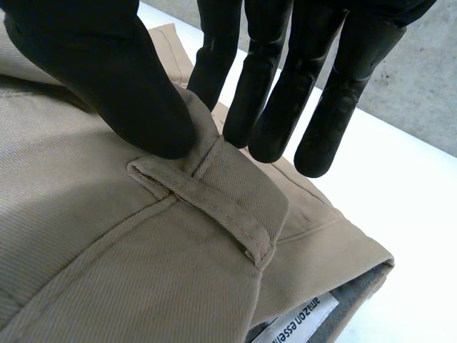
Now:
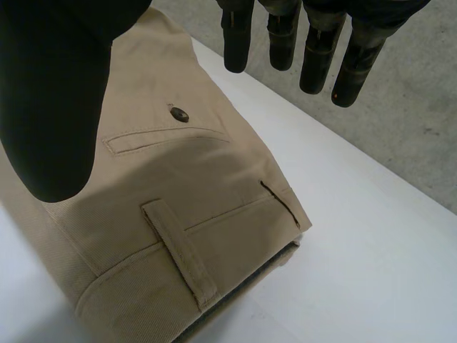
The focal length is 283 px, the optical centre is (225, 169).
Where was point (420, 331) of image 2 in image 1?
out of view
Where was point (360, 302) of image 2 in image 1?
out of view
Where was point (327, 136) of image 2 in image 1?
[384, 130]
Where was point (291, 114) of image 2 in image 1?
hidden
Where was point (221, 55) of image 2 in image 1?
hidden
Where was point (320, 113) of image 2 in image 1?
[372, 105]
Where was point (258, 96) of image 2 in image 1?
hidden
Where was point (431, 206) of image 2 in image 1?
out of view
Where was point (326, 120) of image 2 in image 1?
[380, 112]
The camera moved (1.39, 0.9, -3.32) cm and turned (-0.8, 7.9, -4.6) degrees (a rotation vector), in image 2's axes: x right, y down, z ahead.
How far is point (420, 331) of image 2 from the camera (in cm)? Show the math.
Same point in image 1: out of view, so can't triangulate
Depth ≈ 23.9 cm
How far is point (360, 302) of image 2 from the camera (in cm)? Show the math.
Same point in image 1: out of view, so can't triangulate
Depth ≈ 23.0 cm
